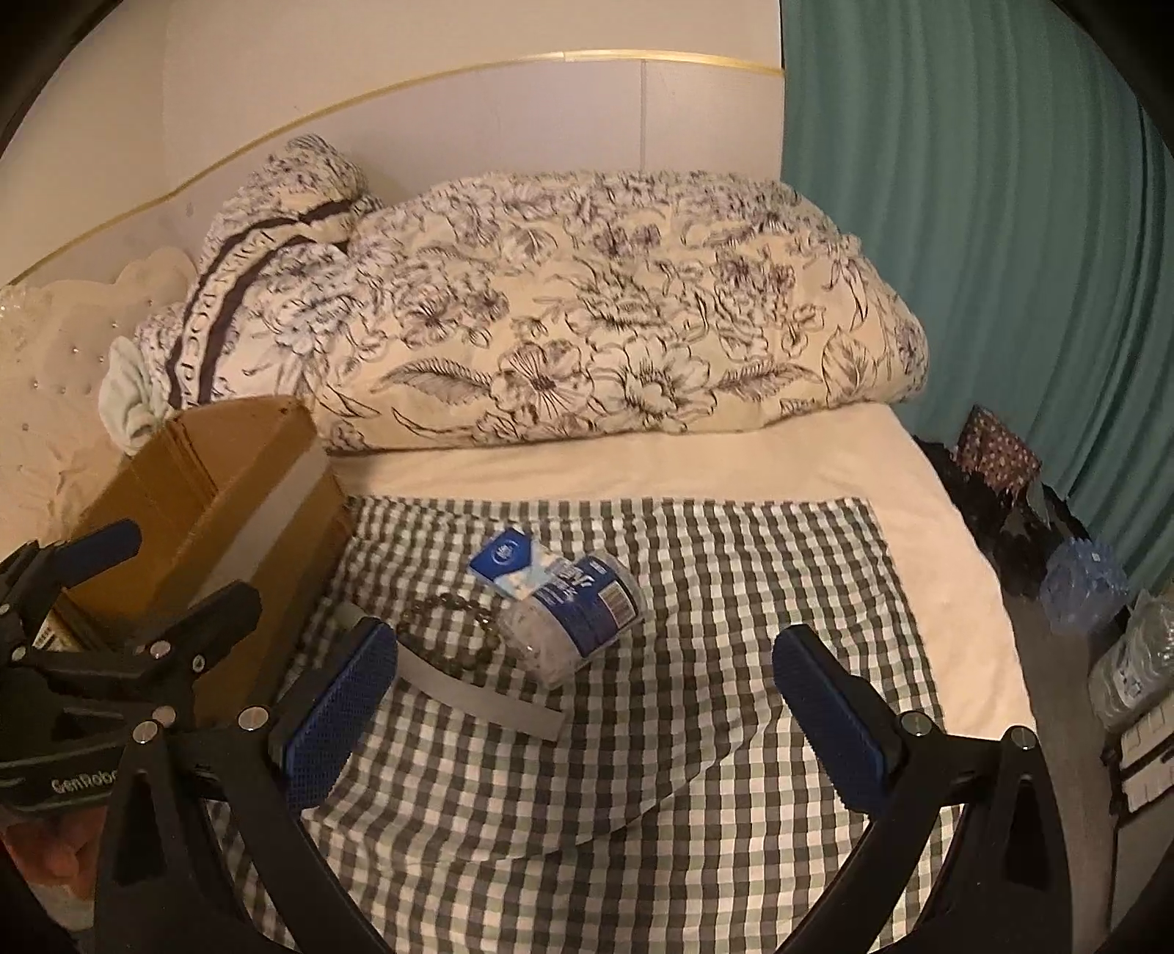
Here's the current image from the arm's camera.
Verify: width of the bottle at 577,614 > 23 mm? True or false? True.
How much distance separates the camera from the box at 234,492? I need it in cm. 23.7 cm.
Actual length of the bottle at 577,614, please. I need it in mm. 90 mm.
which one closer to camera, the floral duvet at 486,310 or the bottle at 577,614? The bottle.
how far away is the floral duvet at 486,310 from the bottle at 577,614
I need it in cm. 34.4 cm.
